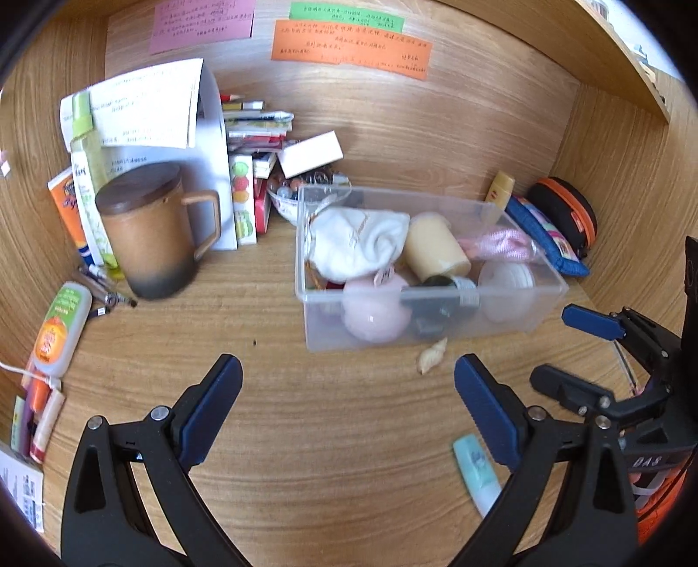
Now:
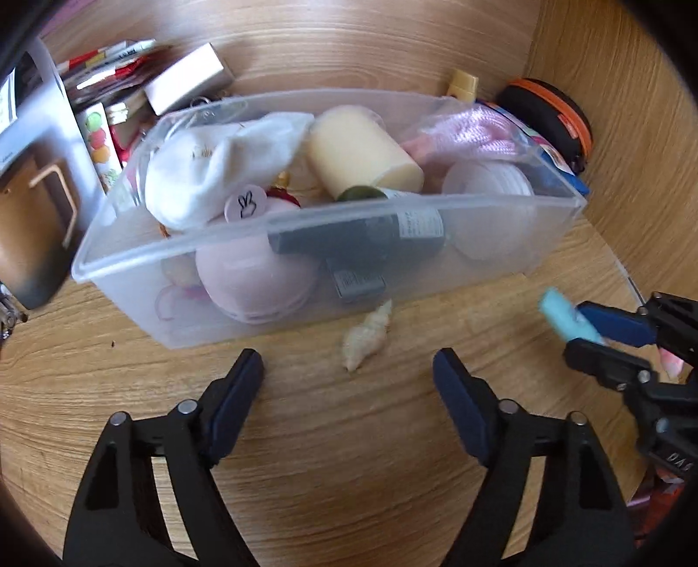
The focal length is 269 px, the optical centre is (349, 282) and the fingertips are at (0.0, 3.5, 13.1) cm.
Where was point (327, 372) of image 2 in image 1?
[409, 373]
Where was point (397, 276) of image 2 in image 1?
[451, 325]
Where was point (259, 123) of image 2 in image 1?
[384, 222]
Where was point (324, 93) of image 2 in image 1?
[414, 197]
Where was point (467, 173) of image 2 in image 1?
[496, 267]
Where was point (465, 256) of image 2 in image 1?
[488, 319]
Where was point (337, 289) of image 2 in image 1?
[417, 328]
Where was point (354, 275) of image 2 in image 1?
[427, 322]
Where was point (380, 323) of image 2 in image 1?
[441, 350]
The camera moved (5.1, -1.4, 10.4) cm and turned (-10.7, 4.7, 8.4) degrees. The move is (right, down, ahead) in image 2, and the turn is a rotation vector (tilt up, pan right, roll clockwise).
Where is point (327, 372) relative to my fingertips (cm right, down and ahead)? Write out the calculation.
Same point in image 1: (409, 373)
Lens distortion: too large to triangulate
Depth: about 12.5 cm
Right of the camera: about -1.1 cm
Down from the camera: about 4.4 cm
From the fingertips = (right, down, depth) - fingertips = (-1.1, 4.4, 12.5) - (0.0, 3.5, 13.1) = (-1.1, 0.9, -0.6) cm
Between the fingers? yes
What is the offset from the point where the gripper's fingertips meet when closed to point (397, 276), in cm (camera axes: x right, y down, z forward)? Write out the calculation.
Same point in image 1: (451, 325)
Lens distortion: too large to triangulate
Depth: about 12.5 cm
Right of the camera = (x - centre x) * depth / focal length = (397 - 349) * 12.5 / 269 = 2.2 cm
Down from the camera = (y - centre y) * depth / focal length = (276 - 282) * 12.5 / 269 = -0.3 cm
From the fingertips = (right, down, depth) - fingertips = (2.2, -0.3, 12.5) - (0.0, 3.5, 13.1) = (2.2, -3.8, -0.6) cm
Between the fingers? no
